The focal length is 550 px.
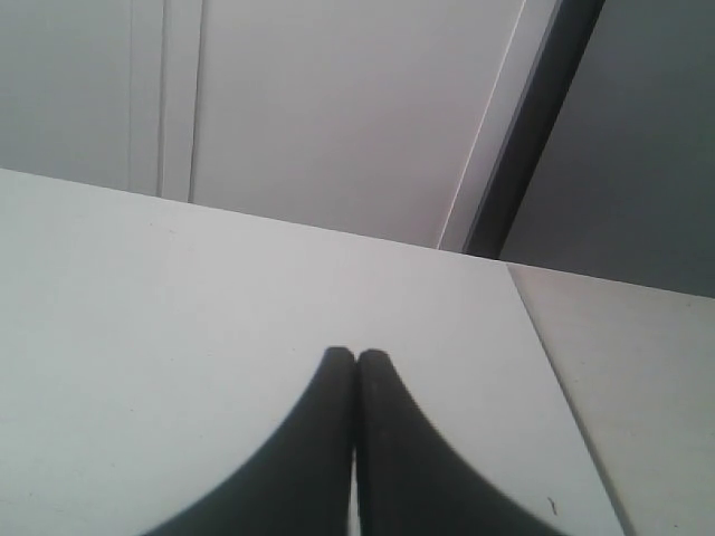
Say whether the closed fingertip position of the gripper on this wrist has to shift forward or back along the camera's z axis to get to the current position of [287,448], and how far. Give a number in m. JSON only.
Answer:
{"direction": "back", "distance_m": 0.043}

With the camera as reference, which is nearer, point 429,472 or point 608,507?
point 429,472

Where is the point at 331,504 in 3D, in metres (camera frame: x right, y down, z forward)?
(-0.003, 0.030, 0.064)

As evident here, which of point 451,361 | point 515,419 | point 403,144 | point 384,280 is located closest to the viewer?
point 515,419

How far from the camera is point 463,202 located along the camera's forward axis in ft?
3.655

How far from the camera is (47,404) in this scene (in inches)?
15.88

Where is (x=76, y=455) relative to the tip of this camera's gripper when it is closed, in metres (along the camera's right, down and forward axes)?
(-0.188, 0.110, 0.254)

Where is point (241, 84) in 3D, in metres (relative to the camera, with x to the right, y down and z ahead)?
(-0.213, -0.301, 1.035)

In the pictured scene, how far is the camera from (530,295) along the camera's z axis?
0.661m

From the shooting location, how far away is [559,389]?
1.714 feet

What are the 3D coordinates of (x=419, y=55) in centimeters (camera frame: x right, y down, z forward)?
(11.3, -33.6, 98.0)

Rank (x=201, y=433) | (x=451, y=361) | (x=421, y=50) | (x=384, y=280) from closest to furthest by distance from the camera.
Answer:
(x=201, y=433) → (x=451, y=361) → (x=384, y=280) → (x=421, y=50)

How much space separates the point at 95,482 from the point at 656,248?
915 millimetres

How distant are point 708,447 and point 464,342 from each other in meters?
0.232

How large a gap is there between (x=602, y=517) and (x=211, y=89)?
0.924 m

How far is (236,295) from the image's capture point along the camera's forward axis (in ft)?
1.809

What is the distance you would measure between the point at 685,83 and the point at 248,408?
79.1 cm

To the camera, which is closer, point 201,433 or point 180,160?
point 201,433

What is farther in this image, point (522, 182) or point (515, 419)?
point (522, 182)

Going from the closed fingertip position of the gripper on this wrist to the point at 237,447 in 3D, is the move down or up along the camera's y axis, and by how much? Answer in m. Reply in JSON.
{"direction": "down", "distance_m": 0.116}

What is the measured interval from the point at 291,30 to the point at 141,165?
1.371 ft

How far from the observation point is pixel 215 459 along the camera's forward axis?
391 mm

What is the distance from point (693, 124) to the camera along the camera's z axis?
850mm

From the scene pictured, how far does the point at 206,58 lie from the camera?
1018 millimetres

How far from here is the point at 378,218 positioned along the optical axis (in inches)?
45.35

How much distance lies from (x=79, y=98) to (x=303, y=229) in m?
0.651

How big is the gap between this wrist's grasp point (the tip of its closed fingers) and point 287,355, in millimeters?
383
